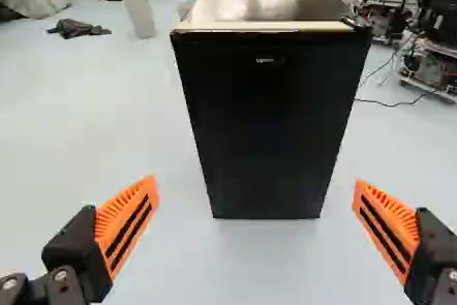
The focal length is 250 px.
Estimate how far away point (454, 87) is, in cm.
163.5
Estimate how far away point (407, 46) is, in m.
2.000
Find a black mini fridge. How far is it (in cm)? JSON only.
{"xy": [270, 62], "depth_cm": 59.5}
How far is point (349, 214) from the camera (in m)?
1.075
